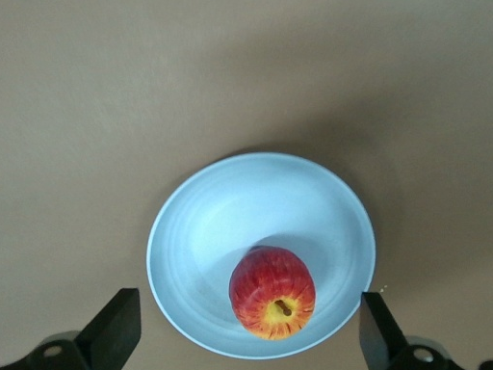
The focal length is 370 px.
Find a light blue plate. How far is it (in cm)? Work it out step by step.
Location: (246, 201)
Edges: (147, 255), (375, 255)
Apparent size = 375 - 147 = 228 px
Real size ≈ 19.7 cm
Distance = focal length · real size / apparent size = 370 · 19.7 / 228 = 32.0 cm
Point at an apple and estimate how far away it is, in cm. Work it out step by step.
Location: (272, 294)
Edges: (272, 247), (272, 339)
Apparent size = 339 - 247 = 92 px
Real size ≈ 7.3 cm
Distance = focal length · real size / apparent size = 370 · 7.3 / 92 = 29.4 cm
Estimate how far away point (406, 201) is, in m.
0.347
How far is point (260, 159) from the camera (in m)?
0.307
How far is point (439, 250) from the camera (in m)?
0.363
